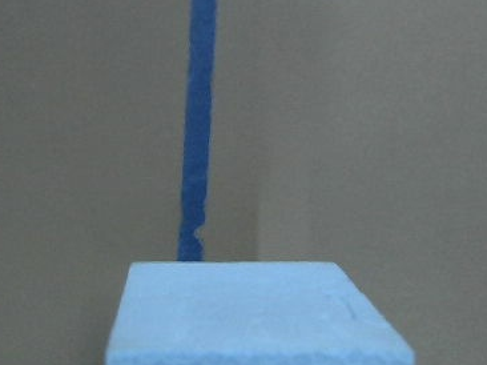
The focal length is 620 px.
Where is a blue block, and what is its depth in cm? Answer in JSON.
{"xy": [210, 337], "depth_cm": 13.4}
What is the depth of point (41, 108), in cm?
23.3
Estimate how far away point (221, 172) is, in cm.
23.1
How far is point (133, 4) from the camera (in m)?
0.232
